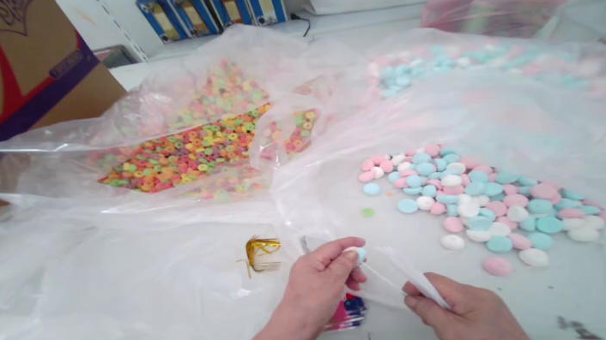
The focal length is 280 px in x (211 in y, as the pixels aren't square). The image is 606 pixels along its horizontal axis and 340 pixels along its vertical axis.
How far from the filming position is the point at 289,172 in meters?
0.384

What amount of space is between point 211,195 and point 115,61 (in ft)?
4.144

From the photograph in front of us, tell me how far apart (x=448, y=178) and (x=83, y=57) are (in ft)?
2.768

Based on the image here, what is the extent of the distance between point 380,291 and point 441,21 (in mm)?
830

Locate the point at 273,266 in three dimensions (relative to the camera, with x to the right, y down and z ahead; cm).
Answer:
(-3.9, 17.4, 35.9)

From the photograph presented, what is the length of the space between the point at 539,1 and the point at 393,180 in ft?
2.096

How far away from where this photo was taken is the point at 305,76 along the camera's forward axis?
42.7 centimetres

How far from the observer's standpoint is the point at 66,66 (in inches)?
24.47

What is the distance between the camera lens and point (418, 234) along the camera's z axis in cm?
35.8

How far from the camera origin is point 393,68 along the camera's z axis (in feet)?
1.694

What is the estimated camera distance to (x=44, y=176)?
1.545 ft

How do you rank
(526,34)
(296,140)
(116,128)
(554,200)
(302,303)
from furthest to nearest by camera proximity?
(526,34)
(296,140)
(116,128)
(554,200)
(302,303)

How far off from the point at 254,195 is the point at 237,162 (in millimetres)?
112

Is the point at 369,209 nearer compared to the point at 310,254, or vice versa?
the point at 310,254

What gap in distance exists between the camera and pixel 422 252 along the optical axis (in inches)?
13.33

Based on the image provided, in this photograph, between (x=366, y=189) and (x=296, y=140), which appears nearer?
(x=366, y=189)

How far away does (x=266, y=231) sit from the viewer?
1.314 feet

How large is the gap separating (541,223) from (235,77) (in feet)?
1.853

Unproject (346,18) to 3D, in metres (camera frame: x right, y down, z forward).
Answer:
(0.154, -0.706, 1.032)

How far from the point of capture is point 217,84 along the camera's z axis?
1.826 ft

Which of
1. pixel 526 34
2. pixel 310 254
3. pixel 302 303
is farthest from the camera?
pixel 526 34

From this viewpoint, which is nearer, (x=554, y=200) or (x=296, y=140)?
(x=554, y=200)

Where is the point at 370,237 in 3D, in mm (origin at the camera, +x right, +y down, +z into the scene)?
(92, 122, 363)
